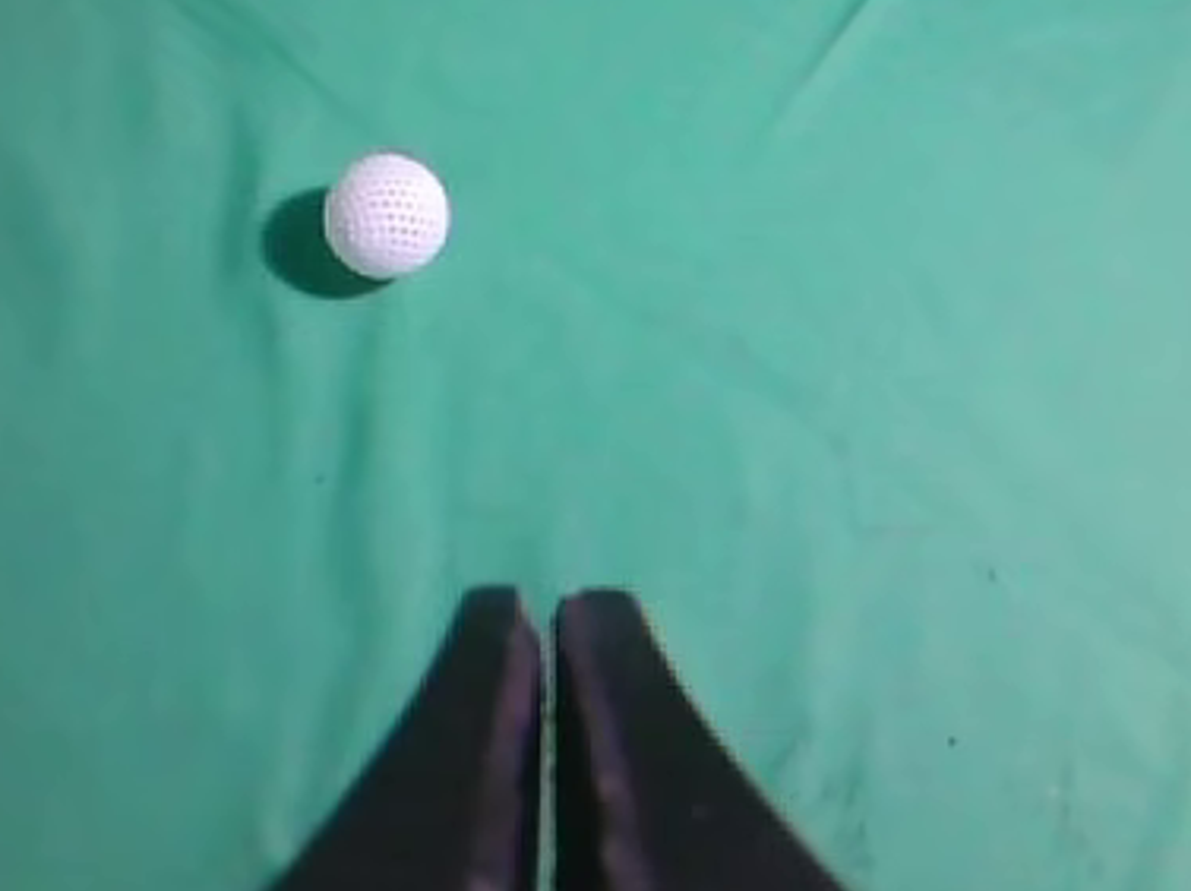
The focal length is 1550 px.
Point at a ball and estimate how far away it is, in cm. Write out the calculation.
Location: (390, 203)
Endpoints: (344, 173), (431, 260)
Size in pixels = √((431 - 344)² + (260 - 173)²) = 123 px
Actual size ≈ 3.9 cm
Distance = focal length × actual size / size in pixels = 1550 × 3.9 / 123 = 49.1 cm
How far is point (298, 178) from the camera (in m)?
0.534
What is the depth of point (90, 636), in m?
0.468
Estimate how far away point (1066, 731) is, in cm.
45.7
